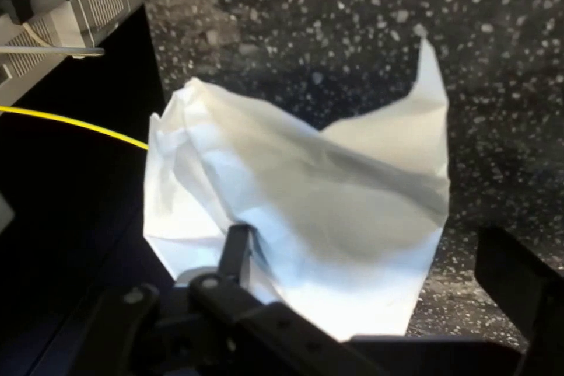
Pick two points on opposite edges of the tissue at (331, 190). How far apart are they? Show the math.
Actual size ~ 11.1 cm
Endpoints: (144, 195), (449, 188)
Apparent size = sqrt((449 - 144)**2 + (195 - 188)**2) = 305 px
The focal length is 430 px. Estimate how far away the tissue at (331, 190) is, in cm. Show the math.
Distance = focal length * actual size / apparent size = 430 * 11.1 / 305 = 15.6 cm
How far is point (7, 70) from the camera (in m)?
0.455
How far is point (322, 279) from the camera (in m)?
0.161
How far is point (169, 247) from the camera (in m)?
0.170
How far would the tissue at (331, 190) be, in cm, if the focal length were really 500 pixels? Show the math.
Distance = focal length * actual size / apparent size = 500 * 11.1 / 305 = 18.2 cm
